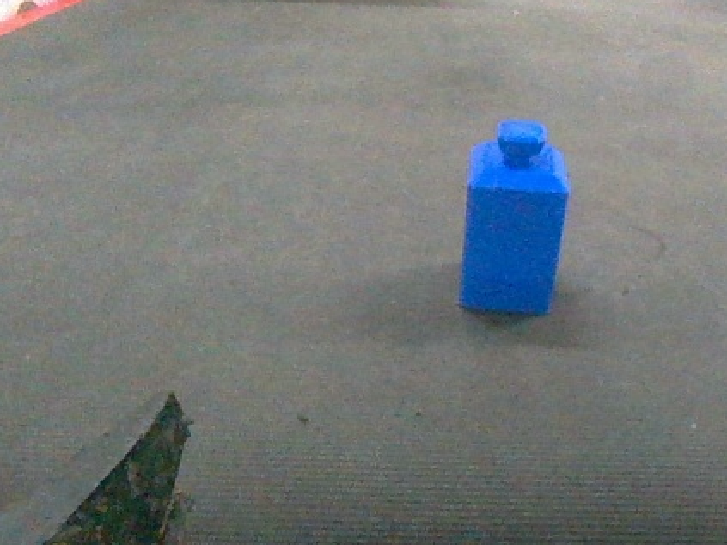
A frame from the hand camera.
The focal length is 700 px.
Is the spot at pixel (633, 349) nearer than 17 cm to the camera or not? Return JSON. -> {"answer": false}
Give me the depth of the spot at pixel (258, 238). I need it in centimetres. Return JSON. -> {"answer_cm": 41.3}
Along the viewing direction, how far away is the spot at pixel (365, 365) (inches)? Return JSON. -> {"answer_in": 12.4}
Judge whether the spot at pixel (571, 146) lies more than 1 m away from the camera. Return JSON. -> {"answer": false}
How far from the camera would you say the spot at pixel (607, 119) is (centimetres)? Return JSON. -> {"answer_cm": 59.5}
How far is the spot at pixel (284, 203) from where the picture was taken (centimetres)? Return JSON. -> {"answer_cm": 45.1}
